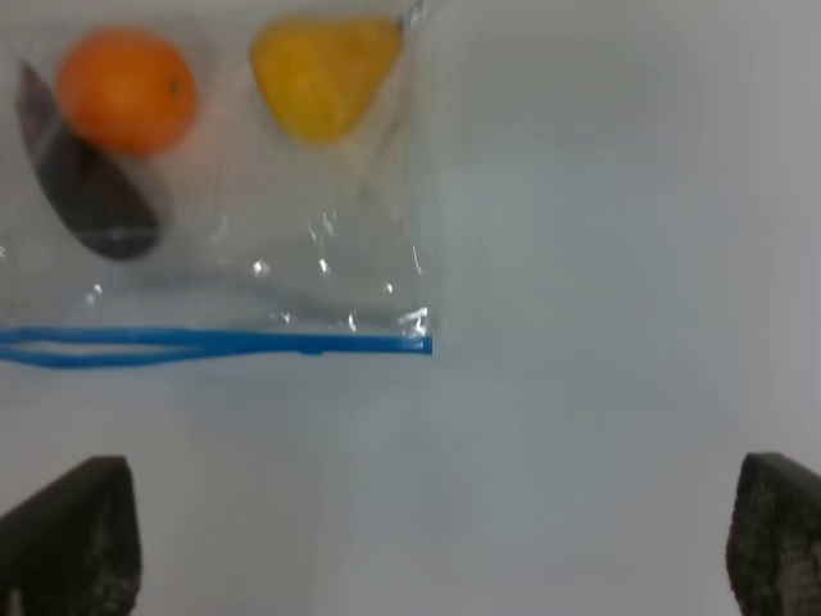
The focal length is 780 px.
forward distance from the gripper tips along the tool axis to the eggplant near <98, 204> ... 15 inches.
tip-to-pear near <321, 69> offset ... 2 inches to the left, 1 inch up and 13 inches forward.
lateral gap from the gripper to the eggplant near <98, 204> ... 7 inches to the left.
